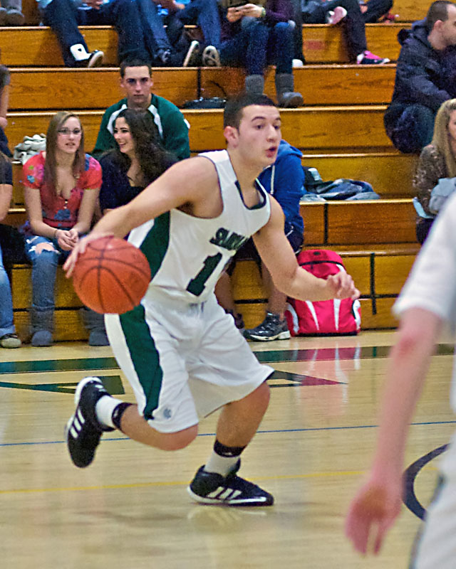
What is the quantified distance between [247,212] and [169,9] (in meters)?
10.8

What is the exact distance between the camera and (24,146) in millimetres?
13245

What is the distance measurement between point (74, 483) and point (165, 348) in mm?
891

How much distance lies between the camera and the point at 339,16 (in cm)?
1648

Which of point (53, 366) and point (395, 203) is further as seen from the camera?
point (395, 203)

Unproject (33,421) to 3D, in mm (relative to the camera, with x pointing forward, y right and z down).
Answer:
(7774, -897, 632)

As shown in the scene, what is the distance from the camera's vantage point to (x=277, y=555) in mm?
4647

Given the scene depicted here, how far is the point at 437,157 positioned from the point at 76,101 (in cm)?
421

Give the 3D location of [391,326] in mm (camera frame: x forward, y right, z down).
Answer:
(13065, 1266, 328)

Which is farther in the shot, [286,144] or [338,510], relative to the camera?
[286,144]

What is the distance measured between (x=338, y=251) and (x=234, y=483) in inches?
303

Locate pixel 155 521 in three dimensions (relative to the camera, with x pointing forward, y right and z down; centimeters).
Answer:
(524, -22, 74)

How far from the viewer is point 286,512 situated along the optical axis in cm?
539

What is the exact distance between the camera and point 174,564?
14.8 feet

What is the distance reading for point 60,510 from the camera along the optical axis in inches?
215

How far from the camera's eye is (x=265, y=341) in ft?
39.3

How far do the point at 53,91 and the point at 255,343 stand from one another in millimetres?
4090

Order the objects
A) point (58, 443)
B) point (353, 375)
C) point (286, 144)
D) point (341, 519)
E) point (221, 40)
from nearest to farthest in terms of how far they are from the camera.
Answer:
point (341, 519) → point (58, 443) → point (353, 375) → point (286, 144) → point (221, 40)

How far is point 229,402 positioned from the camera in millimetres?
5603

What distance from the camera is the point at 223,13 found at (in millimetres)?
15593

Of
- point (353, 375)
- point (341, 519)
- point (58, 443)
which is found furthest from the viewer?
point (353, 375)

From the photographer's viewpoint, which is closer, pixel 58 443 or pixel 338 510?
pixel 338 510

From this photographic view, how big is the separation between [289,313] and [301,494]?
6769mm
